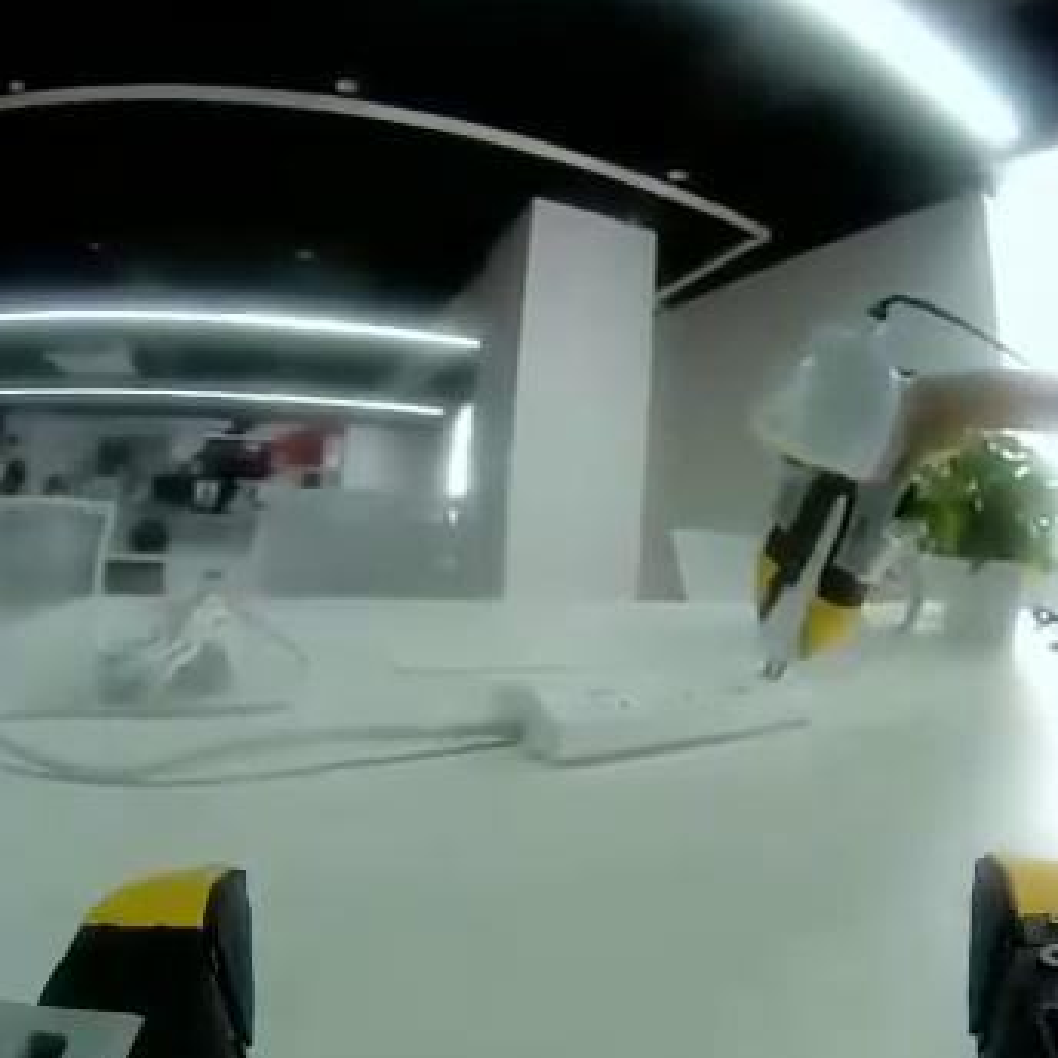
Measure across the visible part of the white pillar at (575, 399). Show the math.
Actual size ≈ 90.0 cm
Edges: (475, 399), (647, 399)
Size in pixels = 647 - 475 = 172 px
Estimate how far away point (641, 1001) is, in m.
0.14
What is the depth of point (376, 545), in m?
1.28
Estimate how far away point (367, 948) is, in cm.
15.5
